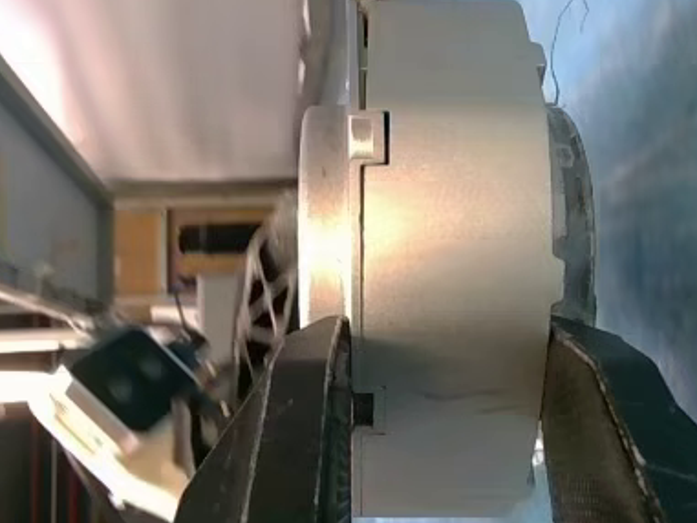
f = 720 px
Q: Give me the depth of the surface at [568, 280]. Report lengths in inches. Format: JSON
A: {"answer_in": 4.0}
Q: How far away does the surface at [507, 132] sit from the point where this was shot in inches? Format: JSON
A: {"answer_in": 3.8}
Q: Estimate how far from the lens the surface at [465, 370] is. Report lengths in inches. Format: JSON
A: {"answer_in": 3.7}
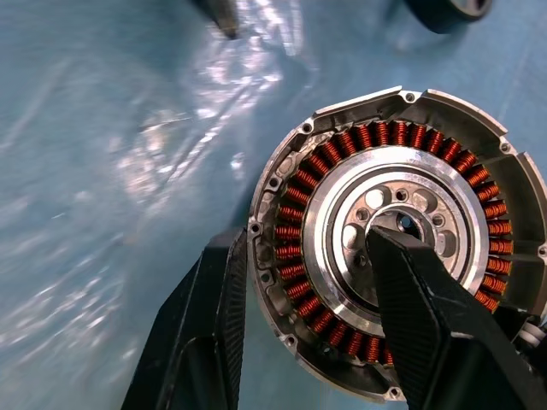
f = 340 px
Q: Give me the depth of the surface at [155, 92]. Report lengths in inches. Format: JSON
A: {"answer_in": 4.7}
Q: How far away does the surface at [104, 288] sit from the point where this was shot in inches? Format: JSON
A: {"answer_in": 4.3}
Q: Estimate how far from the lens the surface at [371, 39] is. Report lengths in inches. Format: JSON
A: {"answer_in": 6.2}
